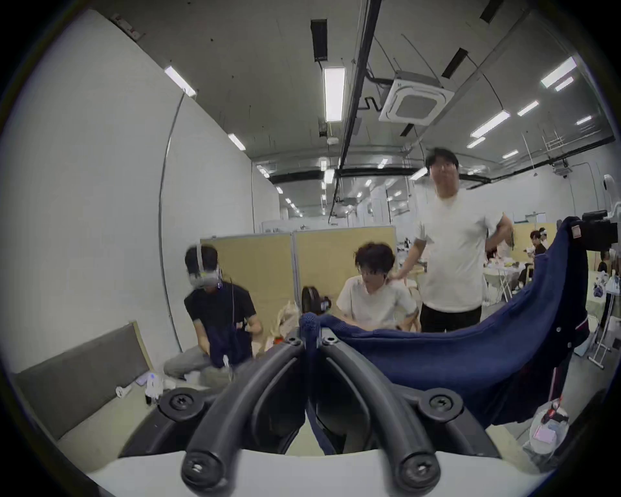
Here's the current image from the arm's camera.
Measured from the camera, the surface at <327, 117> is 2.6 meters away.
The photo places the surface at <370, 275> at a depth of 1.1 meters.
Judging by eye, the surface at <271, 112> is 4.4 meters from the camera.
